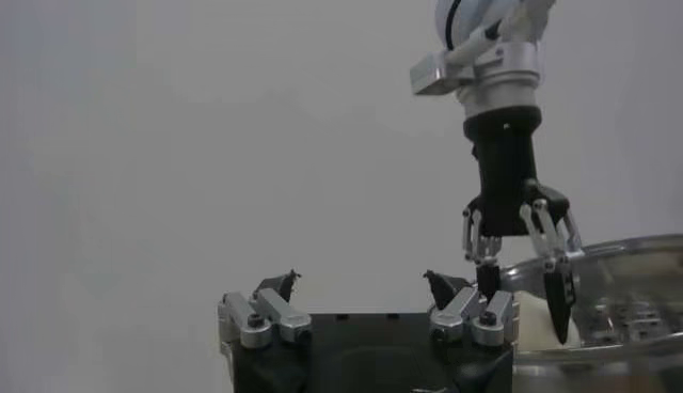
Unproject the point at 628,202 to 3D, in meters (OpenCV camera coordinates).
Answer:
(0.526, 0.008, 0.642)

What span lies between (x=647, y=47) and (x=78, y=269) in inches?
45.60

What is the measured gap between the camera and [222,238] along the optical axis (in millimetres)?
671

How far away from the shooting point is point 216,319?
666mm

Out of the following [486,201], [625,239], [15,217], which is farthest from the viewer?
[15,217]

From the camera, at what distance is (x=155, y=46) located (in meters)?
0.68

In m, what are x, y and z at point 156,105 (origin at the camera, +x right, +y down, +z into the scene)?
(-0.363, -0.180, 0.677)

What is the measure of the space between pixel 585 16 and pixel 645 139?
0.26m

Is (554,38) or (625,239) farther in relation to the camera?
(554,38)

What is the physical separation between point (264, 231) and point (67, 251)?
0.38 meters

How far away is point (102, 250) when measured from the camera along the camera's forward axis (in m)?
0.67

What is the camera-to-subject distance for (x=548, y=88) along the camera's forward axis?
2.175 feet

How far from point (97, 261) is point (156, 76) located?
37.2 cm

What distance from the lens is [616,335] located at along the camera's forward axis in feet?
1.21

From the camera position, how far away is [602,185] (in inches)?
25.45

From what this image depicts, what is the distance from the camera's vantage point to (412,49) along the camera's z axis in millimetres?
683

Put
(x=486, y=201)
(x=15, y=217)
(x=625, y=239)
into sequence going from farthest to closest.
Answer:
(x=15, y=217) > (x=625, y=239) > (x=486, y=201)

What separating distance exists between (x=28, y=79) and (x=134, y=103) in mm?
201

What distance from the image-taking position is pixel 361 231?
0.67 meters

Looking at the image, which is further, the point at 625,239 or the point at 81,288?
the point at 81,288

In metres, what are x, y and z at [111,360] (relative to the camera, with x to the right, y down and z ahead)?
(-0.442, 0.309, 0.662)

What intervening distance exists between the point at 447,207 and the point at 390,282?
0.18m

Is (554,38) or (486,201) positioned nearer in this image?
(486,201)
